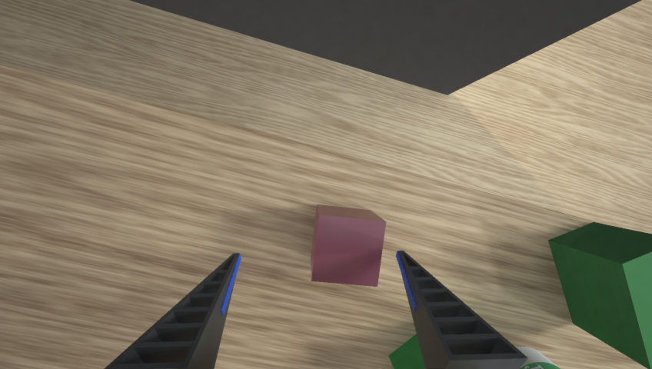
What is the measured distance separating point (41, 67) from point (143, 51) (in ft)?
0.99

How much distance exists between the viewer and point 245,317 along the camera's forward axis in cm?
17.5

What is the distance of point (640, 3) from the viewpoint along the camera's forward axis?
3.027 feet

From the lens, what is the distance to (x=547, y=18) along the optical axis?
0.46 m

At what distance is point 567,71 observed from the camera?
3.030 feet

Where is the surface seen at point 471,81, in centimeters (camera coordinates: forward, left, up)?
(75.4, -40.9, 29.0)

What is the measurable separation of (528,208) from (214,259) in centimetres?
21.0

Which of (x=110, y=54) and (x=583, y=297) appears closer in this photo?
(x=583, y=297)

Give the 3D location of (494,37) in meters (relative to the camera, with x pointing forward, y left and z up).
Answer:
(0.540, -0.339, 0.296)

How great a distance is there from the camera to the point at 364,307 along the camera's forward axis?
7.07 inches

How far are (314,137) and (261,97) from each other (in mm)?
210

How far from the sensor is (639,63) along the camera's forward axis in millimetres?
939

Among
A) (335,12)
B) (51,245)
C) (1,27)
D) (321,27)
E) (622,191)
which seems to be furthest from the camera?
(622,191)

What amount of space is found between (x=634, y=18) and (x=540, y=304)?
134.5 cm

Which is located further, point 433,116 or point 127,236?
point 433,116

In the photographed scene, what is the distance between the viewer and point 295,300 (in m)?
0.18

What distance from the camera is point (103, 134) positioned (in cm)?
16.0
